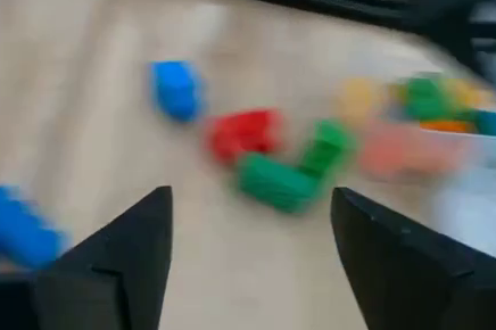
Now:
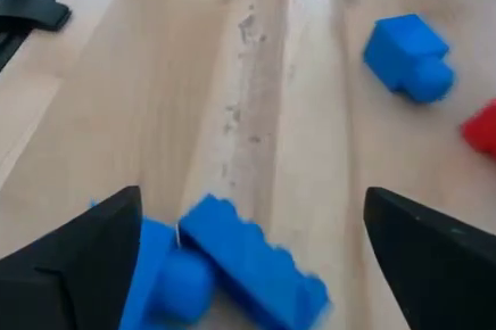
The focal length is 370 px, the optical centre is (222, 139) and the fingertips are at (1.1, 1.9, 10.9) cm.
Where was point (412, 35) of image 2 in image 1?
[173, 75]
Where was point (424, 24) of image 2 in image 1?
[182, 68]
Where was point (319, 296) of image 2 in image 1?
[55, 242]
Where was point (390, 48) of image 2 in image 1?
[160, 83]
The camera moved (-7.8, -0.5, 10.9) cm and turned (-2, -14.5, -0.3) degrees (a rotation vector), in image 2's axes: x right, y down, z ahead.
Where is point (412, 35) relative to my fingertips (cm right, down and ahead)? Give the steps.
Match in image 1: (173, 75)
Lens distortion: small
Corrected for the turn = (173, 75) rotated by (2, 14.5, 0.3) degrees = (268, 62)
Shift in x = 268 - 412 = -144 px
Pixels from centre = 268 - 222 = 46 px
Depth = (focal length × move right - pixels from centre × move ahead) / shift = (370 × (-7.8) - 46 × 10.9) / (-144) = (-2886 - 501.4) / (-144) = -3387.4 / (-144) = 23.5 cm
Right of the camera ≈ 12.2 cm
Down from the camera ≈ -6.7 cm
From the fingertips = (right, down, depth) - fingertips = (12.2, -6.7, 23.5) - (1.1, 1.9, 10.9) = (11.1, -8.6, 12.6) cm
If I closed now, would that point be between the fingertips? no
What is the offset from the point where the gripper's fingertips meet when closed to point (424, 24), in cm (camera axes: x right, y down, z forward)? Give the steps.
Match in image 1: (182, 68)
Lens distortion: small
Corrected for the turn = (182, 68) rotated by (2, 14.5, 0.3) degrees = (277, 54)
Shift in x = 277 - 424 = -147 px
Pixels from centre = 277 - 222 = 55 px
Depth = (focal length × move right - pixels from centre × move ahead) / shift = (370 × (-7.8) - 55 × 10.9) / (-147) = (-2886 - 599.5) / (-147) = -3485.5 / (-147) = 23.7 cm
Right of the camera ≈ 13.1 cm
Down from the camera ≈ -7.5 cm
From the fingertips = (right, down, depth) - fingertips = (13.1, -7.5, 23.7) - (1.1, 1.9, 10.9) = (12.0, -9.4, 12.8) cm
If I closed now, would that point be between the fingertips? no
